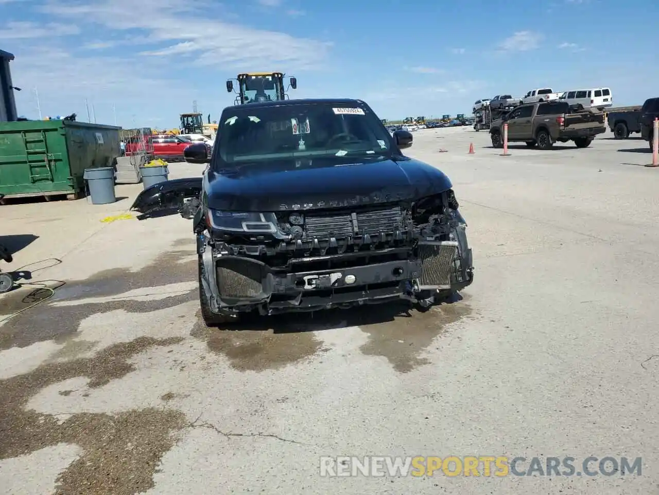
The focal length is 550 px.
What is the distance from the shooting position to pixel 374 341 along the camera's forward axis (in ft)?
13.6

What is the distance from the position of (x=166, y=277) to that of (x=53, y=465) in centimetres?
381

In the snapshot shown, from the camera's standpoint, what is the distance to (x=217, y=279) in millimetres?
3848

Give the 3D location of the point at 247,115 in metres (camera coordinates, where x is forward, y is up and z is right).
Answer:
(5.33, 1.27, -0.79)

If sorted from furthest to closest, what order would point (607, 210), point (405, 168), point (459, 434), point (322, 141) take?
point (607, 210)
point (322, 141)
point (405, 168)
point (459, 434)

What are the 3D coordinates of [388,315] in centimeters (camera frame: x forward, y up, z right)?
(465, -57, 50)

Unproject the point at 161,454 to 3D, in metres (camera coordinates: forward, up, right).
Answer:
(2.84, -1.07, -0.87)

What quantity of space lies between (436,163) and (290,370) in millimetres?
16566

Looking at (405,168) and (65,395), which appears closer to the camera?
(65,395)

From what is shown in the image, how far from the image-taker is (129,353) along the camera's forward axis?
4.23 metres

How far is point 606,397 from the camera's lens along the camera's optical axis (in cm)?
315

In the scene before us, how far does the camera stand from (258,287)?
3.81 meters

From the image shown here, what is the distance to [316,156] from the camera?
16.0ft

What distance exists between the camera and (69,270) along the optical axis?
23.5 feet

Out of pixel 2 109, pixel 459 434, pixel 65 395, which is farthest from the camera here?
pixel 2 109

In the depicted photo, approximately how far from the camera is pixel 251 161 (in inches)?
192

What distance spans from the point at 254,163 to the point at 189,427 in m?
2.43

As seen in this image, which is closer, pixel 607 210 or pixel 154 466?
pixel 154 466

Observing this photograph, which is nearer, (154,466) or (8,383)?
(154,466)

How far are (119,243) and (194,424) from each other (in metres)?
6.38

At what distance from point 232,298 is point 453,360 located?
1.58m

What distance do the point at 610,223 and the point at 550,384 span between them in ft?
17.1

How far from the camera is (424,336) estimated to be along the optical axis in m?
4.17
